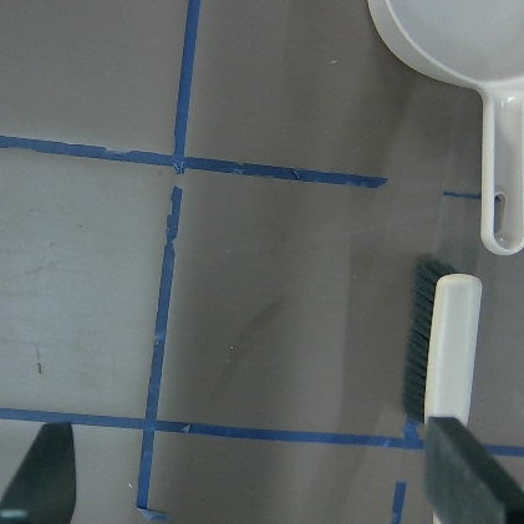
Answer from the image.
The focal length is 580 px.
Q: Is the handle at pixel (503,213) sitting left or right of the fingertips? Tell me briefly.
A: Looks like right.
Q: Ignoring left-right and up-down, how far ahead of the fingers along the gripper's axis is the handle at pixel (503,213), in inches? Tell me briefly.
A: Close to 11 inches.
